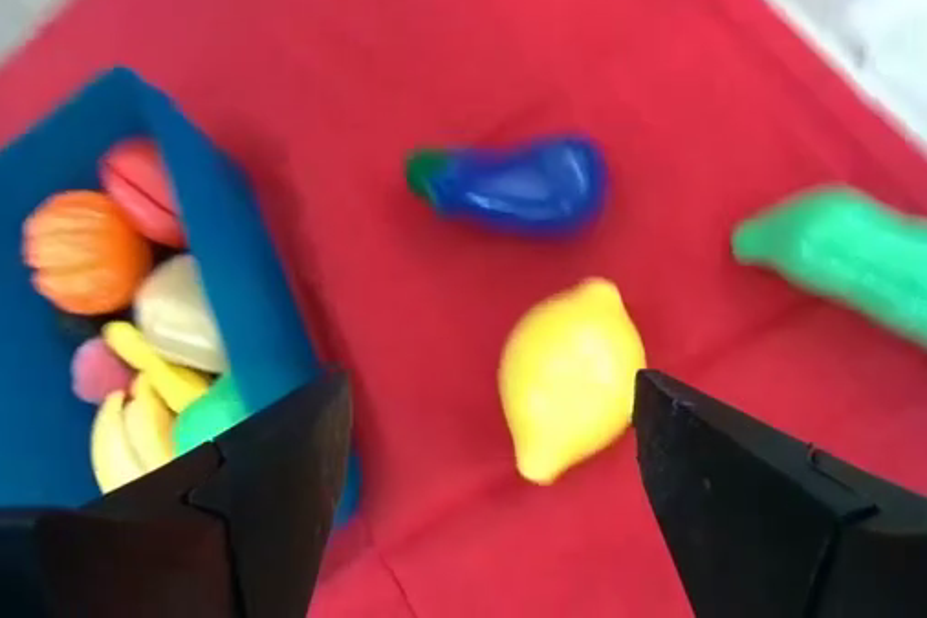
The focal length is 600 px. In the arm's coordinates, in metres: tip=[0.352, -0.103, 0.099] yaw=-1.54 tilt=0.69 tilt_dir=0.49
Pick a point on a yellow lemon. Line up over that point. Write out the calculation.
Yellow lemon: at (572, 358)
Spot straight below the gripper: (554, 416)
Gap right in the picture ≈ 0.006 m
Gap up in the picture ≈ 0.015 m
Picture right, in the arm's axes = (cos(yaw), sin(yaw)) = (cos(-1.54), sin(-1.54)) = (0.031, -1.000)
Picture up, in the arm's axes = (-sin(yaw), cos(yaw)) = (1.000, 0.031)
Move = gap right * picture right + gap up * picture up = 0.006 * (0.031, -1.000) + 0.015 * (1.000, 0.031) = (0.015, -0.006) m
Target = tip + move = (0.352, -0.103) + (0.015, -0.006) = (0.367, -0.109) m
Length of the move = sqrt(0.015^2 + (-0.006)^2) = 0.016 m
Lined up before moving (within 0.02 m)? 0.016 < 0.02, so yes
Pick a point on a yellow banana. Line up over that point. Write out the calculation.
Yellow banana: at (176, 382)
Spot straight below the gripper: (554, 416)
Gap right in the picture ≈ -0.148 m
Gap up in the picture ≈ 0.017 m
Picture right, in the arm's axes = (cos(yaw), sin(yaw)) = (cos(-1.54), sin(-1.54)) = (0.031, -1.000)
Picture up, in the arm's axes = (-sin(yaw), cos(yaw)) = (1.000, 0.031)
Move = gap right * picture right + gap up * picture up = -0.148 * (0.031, -1.000) + 0.017 * (1.000, 0.031) = (0.012, 0.149) m
Target = tip + move = (0.352, -0.103) + (0.012, 0.149) = (0.364, 0.046) m
Length of the move = sqrt(0.012^2 + 0.149^2) = 0.149 m
Lined up before moving (within 0.02 m)? 0.149 >= 0.02, so no
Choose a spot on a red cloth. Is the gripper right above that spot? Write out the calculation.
Red cloth: at (336, 61)
Spot straight below the gripper: (554, 416)
Gap right in the picture ≈ -0.092 m
Gap up in the picture ≈ 0.156 m
Picture right, in the arm's axes = (cos(yaw), sin(yaw)) = (cos(-1.54), sin(-1.54)) = (0.031, -1.000)
Picture up, in the arm's axes = (-sin(yaw), cos(yaw)) = (1.000, 0.031)
Move = gap right * picture right + gap up * picture up = -0.092 * (0.031, -1.000) + 0.156 * (1.000, 0.031) = (0.153, 0.097) m
Target = tip + move = (0.352, -0.103) + (0.153, 0.097) = (0.505, -0.006) m
Length of the move = sqrt(0.153^2 + 0.097^2) = 0.181 m
Lined up (within 0.02 m)? 0.181 >= 0.02, so no
